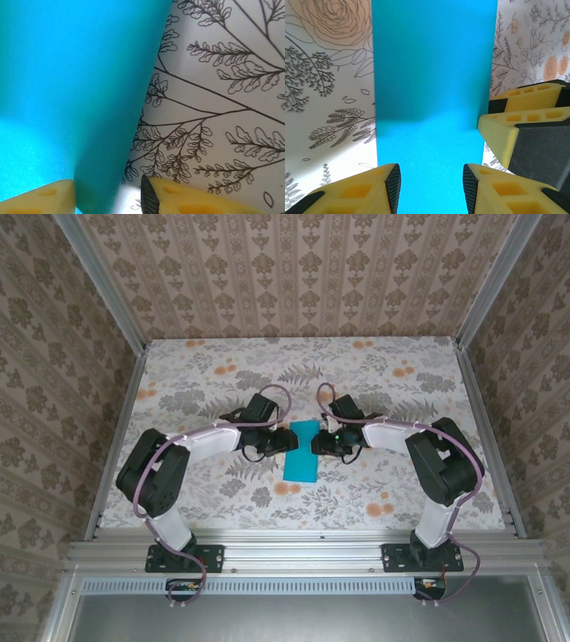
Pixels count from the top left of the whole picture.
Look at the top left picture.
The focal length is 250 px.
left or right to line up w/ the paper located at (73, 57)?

Left.

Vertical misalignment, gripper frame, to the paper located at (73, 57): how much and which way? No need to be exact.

Up 48 mm.

